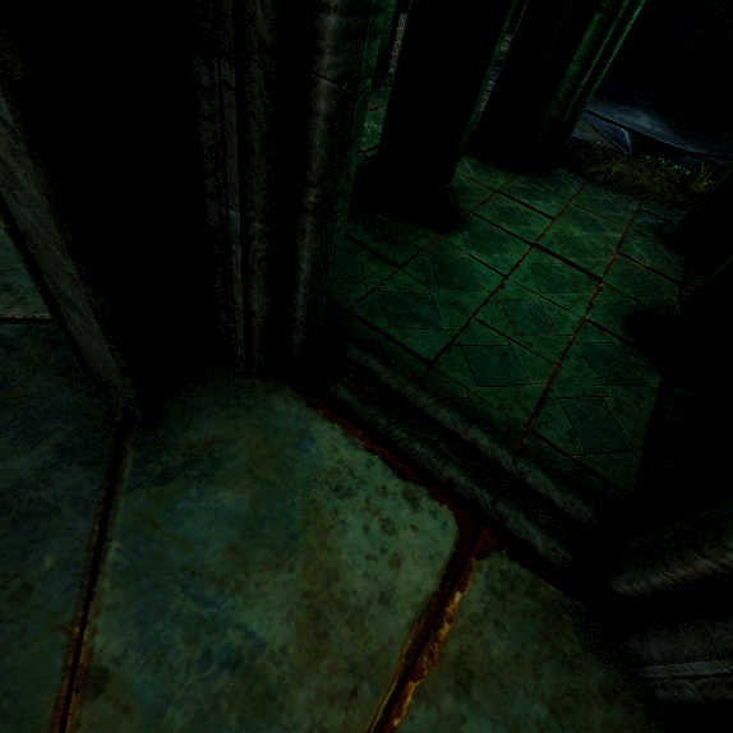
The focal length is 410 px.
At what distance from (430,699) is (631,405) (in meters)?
2.63

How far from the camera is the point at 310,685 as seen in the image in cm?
166

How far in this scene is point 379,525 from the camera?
210 cm

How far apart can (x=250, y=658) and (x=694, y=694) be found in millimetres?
1780

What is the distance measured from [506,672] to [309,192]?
2219 mm

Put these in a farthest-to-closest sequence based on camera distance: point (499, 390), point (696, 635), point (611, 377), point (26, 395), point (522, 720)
point (611, 377), point (499, 390), point (26, 395), point (522, 720), point (696, 635)

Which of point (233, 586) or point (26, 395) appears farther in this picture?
point (26, 395)

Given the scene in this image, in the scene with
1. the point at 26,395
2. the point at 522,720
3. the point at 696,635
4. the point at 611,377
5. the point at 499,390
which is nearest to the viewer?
the point at 696,635

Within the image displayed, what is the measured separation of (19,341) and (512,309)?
11.9ft

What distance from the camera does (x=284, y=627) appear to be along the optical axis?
1758 millimetres

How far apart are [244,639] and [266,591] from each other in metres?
0.18

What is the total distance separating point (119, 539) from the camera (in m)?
1.83

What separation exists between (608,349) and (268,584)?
335 centimetres

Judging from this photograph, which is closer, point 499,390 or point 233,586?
point 233,586

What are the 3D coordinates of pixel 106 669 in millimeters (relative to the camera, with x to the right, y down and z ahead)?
(-974, 1135, 1567)

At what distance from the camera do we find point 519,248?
4.43m

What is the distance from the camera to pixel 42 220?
1367 millimetres

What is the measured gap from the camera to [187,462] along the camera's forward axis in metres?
2.10

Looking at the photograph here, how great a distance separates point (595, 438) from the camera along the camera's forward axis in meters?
2.94

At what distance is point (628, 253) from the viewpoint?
4.80 m

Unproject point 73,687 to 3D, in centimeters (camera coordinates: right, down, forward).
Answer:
(-106, 116, 152)

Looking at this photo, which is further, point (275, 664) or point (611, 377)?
point (611, 377)

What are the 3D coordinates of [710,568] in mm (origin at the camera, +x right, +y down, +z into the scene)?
(1308, 766, 1568)
